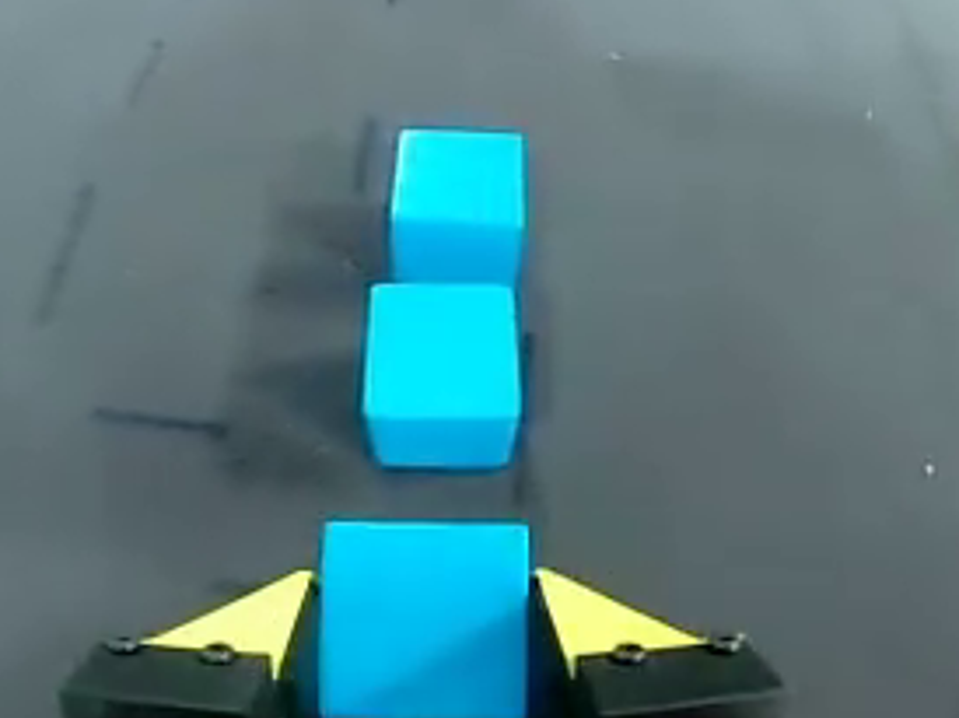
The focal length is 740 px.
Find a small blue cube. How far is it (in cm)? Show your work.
Location: (463, 180)
Edges: (390, 208), (523, 208)
Apparent size = 523 - 390 = 133 px
True size ≈ 3.0 cm
Distance from the camera = focal length · true size / apparent size = 740 · 3.0 / 133 = 16.7 cm
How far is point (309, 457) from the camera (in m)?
0.166
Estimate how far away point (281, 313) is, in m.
0.187
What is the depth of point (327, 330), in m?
0.184
